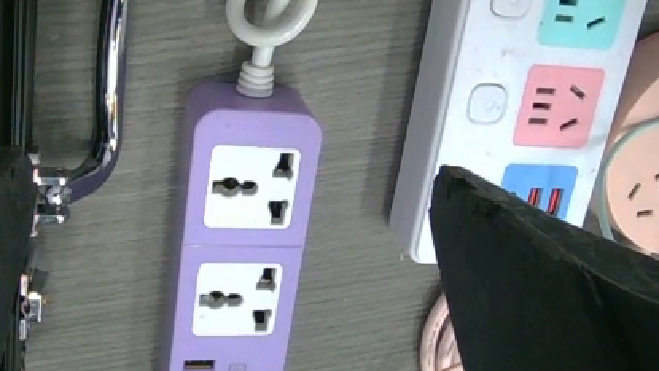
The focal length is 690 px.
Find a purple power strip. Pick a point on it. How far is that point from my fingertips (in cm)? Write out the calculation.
Where the fingertips would meet: pixel (233, 175), depth ≈ 14.9 cm
Purple power strip: pixel (222, 368), depth ≈ 28.5 cm
Forward = object depth - fingertip depth = 28.5 - 14.9 = 13.6 cm
Right of the fingertips ≈ -0.8 cm
Down from the fingertips ≈ 9.7 cm
Distance = √(forward² + right² + down²) = √(13.6² + (-0.8)² + 9.7²) = 16.7 cm
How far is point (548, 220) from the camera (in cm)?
10.5
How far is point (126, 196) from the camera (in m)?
0.287
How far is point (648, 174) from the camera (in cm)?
29.4
